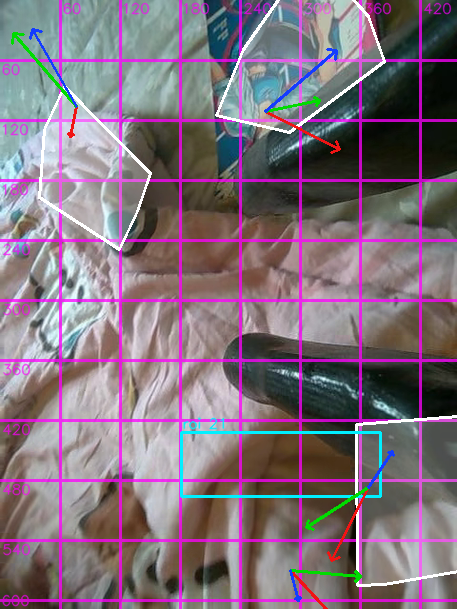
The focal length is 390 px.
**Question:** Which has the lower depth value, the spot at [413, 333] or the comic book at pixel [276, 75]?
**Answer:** the spot at [413, 333]

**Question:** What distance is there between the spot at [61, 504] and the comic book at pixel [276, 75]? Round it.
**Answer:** 0.50 m

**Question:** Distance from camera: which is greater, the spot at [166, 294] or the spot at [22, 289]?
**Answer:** the spot at [22, 289]

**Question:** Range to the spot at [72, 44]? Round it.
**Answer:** 0.59 m

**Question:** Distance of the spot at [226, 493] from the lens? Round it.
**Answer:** 0.21 m

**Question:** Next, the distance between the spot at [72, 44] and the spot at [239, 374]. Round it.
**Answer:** 0.70 m

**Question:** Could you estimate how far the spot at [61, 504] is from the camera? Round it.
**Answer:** 0.44 m

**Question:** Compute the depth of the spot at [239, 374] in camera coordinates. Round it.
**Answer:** 0.10 m

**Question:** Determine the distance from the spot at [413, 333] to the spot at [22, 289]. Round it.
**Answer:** 0.56 m

